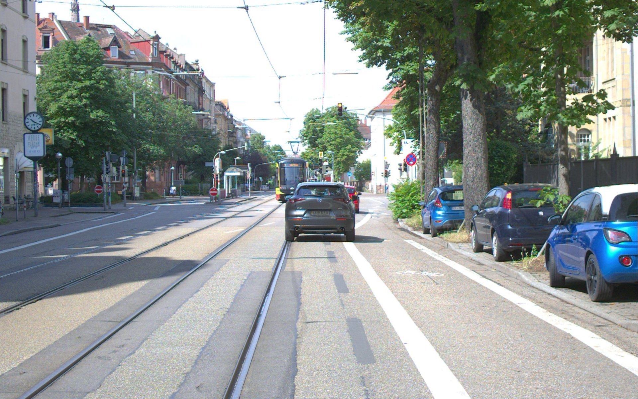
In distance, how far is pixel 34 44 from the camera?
71.1m

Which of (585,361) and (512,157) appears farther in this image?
(512,157)

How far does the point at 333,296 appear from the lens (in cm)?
1512

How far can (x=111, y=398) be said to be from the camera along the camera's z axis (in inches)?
317

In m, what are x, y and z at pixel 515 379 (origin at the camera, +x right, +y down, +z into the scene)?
(1.55, 1.43, 8.92)

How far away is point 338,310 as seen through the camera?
13543 mm

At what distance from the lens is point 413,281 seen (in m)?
17.6

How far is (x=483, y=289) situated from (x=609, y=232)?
267 cm

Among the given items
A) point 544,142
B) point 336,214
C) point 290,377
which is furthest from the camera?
point 544,142

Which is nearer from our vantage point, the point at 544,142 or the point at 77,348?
the point at 77,348

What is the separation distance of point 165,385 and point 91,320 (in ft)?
14.2

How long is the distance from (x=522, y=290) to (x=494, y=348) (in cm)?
621

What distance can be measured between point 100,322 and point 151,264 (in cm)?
895

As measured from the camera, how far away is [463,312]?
44.4ft

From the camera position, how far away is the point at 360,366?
373 inches

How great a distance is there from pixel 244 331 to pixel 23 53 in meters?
60.2

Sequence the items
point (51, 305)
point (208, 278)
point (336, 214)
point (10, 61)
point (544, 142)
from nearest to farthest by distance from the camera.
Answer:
point (51, 305), point (208, 278), point (336, 214), point (544, 142), point (10, 61)

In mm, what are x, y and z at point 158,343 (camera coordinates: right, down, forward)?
(-1480, 1378, 10643)

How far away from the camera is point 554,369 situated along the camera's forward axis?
946 centimetres

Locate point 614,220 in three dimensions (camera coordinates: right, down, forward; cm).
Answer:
(377, 32, 1444)

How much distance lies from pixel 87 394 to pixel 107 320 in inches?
174

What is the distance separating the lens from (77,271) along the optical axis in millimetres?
19582

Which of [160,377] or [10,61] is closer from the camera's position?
[160,377]
